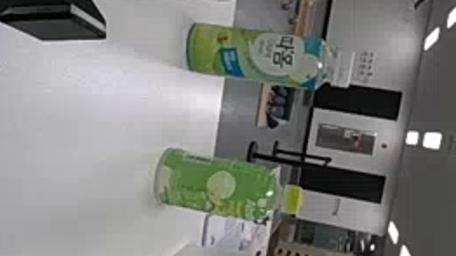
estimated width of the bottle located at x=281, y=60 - 5.0 cm.
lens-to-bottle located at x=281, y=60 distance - 39.1 cm.
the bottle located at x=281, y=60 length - 18.1 cm.
